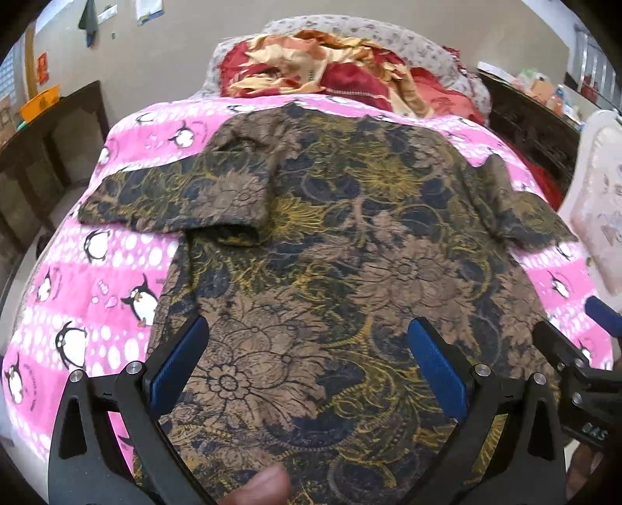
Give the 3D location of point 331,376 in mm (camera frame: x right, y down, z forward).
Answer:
(17, 92, 164)

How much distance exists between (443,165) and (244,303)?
1.180ft

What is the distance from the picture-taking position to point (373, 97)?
0.662 meters

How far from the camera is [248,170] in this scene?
0.286 metres

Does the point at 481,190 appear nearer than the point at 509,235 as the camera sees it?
No

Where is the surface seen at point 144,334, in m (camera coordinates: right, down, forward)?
(-0.149, 0.073, 0.173)

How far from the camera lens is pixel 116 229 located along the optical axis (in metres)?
0.235

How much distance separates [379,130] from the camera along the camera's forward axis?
1.155ft

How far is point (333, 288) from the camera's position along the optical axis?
0.695ft

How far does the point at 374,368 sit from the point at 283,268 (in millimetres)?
120

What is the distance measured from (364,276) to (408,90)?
33.94 inches

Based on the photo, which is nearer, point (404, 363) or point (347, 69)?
point (404, 363)

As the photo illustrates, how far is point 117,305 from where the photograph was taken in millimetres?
183

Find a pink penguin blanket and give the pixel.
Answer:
[97,272]

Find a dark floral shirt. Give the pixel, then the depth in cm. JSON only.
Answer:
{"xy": [334, 249], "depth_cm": 23.9}

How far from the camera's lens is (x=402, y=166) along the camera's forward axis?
31.5 centimetres

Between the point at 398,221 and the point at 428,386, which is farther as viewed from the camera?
the point at 398,221

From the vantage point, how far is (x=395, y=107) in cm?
68.1

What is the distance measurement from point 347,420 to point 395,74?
3.201 ft
